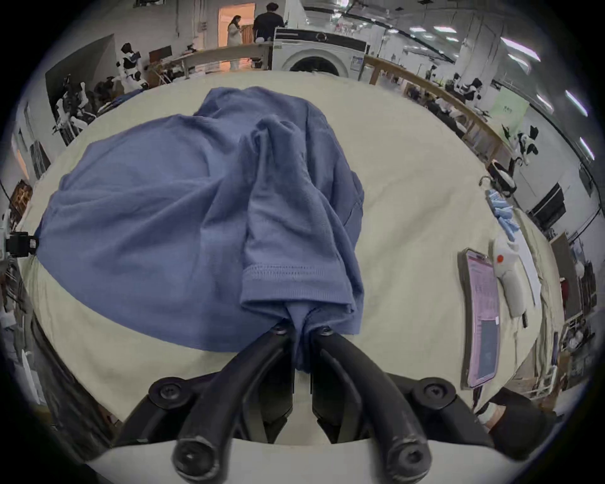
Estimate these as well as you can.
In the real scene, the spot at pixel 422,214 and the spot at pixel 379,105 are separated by 41 cm, point to point.
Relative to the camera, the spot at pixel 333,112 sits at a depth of 28 cm.
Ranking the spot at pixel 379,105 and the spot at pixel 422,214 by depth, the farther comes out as the spot at pixel 379,105.
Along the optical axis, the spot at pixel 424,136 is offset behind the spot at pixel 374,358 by 21 cm.
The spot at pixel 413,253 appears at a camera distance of 15 cm.
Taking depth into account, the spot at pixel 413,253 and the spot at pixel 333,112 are 29 cm apart.
